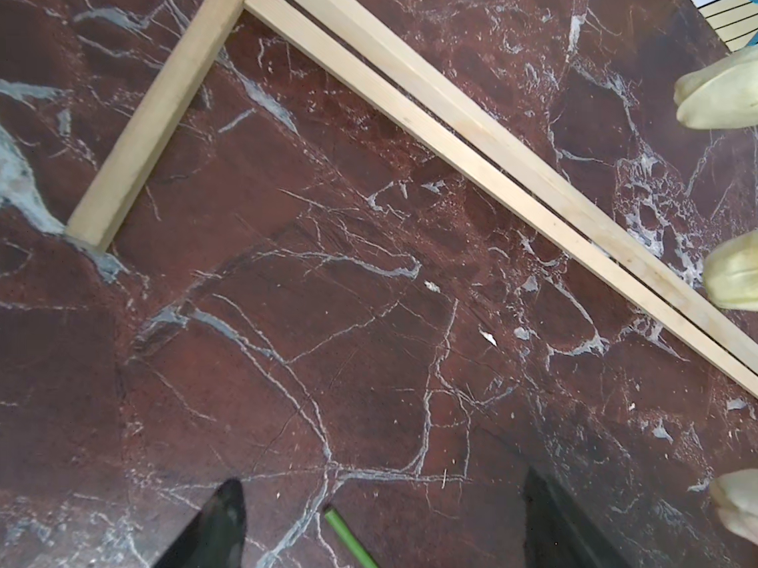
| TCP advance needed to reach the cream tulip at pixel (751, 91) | 14.2 cm |
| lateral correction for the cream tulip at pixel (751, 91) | right |
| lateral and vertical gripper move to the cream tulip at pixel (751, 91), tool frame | right: 16.1 cm, then up: 5.4 cm |
